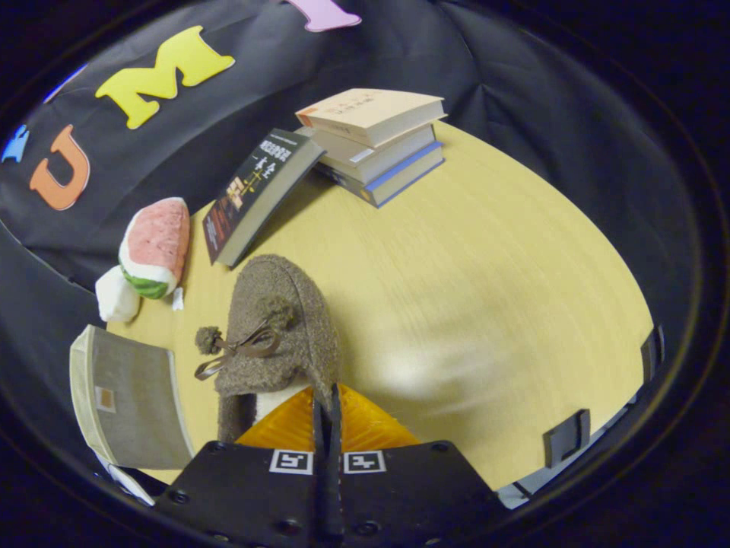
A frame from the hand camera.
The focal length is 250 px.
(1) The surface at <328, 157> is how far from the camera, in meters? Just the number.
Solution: 0.323
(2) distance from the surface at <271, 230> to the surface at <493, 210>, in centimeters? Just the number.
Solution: 35.8
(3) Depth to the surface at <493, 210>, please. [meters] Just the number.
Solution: 0.297
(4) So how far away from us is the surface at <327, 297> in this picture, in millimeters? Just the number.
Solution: 292
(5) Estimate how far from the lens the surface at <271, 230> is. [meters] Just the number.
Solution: 0.402
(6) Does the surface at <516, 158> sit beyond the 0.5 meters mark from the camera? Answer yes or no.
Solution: Yes
